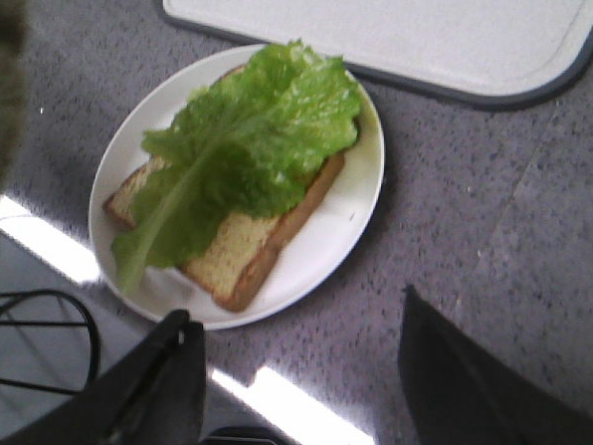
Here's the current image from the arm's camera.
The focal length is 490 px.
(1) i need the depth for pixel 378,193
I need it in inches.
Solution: roughly 9.5 in
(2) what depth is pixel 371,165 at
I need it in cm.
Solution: roughly 25.7 cm
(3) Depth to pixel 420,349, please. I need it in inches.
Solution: roughly 3.9 in
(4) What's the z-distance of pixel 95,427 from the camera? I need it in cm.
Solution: roughly 6.9 cm
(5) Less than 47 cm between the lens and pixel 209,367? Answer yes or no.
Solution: yes
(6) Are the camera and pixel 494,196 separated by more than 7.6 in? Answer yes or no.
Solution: yes
